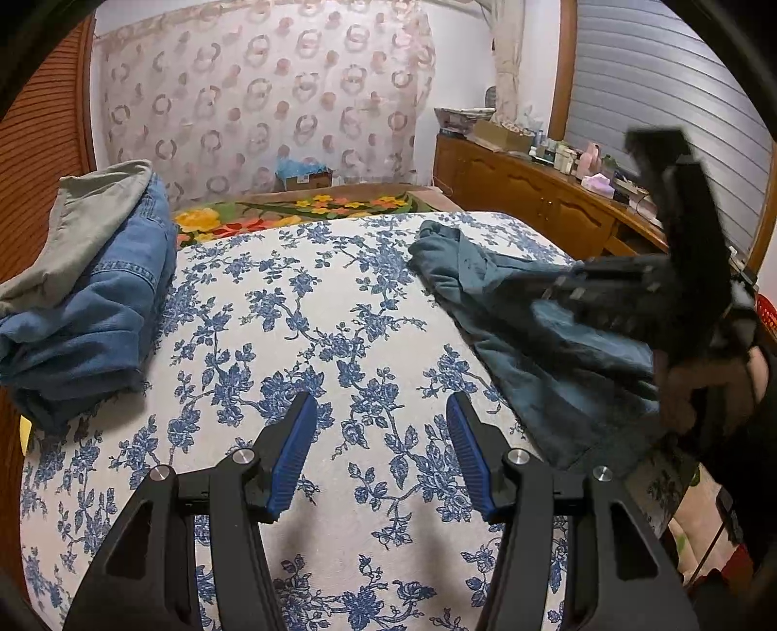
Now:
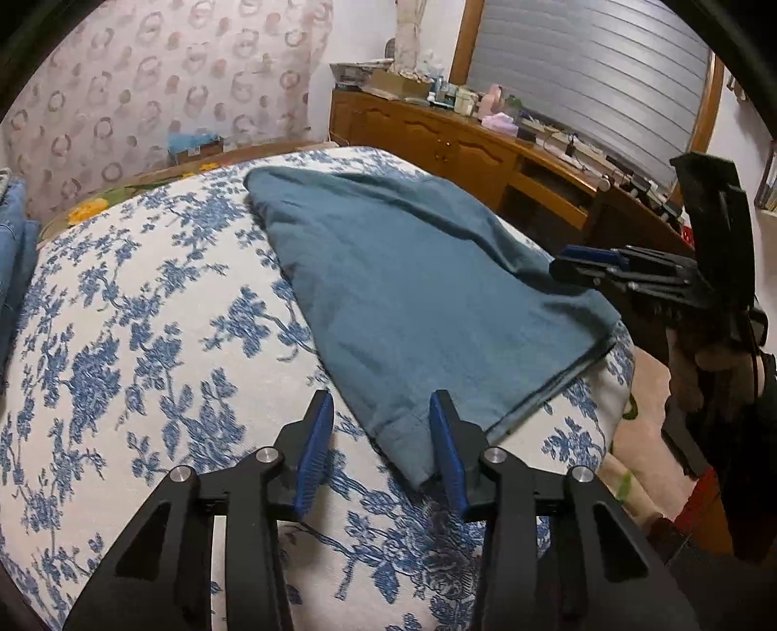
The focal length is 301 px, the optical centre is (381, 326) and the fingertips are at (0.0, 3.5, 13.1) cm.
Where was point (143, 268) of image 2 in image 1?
[327, 305]
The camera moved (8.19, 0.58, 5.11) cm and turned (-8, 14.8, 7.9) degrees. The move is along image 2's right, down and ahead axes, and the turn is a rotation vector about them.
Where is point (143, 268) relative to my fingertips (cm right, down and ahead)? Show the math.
Match in image 1: (327, 305)
Lens distortion: too large to triangulate
Estimated depth ≈ 18.3 cm
Right of the camera ≈ -19.3 cm
Down from the camera ≈ -4.7 cm
Offset = (right, down, depth) - fingertips = (-19.3, -4.7, 18.3) - (0.0, 3.5, 13.1) = (-19.3, -8.2, 5.2) cm
Between the fingers? no
